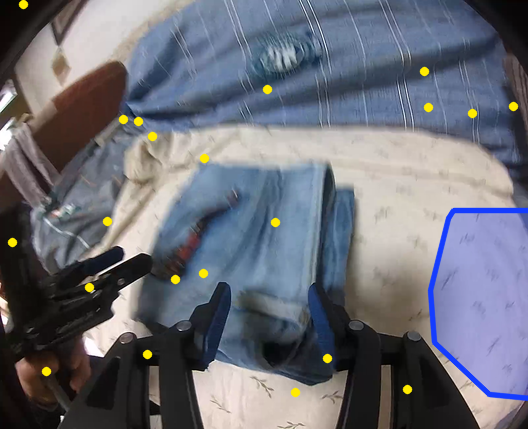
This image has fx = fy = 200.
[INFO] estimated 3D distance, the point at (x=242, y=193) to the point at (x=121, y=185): 378mm
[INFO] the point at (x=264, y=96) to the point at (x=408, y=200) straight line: 317mm
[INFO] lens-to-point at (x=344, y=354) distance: 63mm
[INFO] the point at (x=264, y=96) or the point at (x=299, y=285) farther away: The point at (x=264, y=96)
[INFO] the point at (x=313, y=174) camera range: 179mm
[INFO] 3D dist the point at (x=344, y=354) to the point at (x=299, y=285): 71mm
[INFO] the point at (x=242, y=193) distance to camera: 201mm
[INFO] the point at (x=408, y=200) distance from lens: 196mm
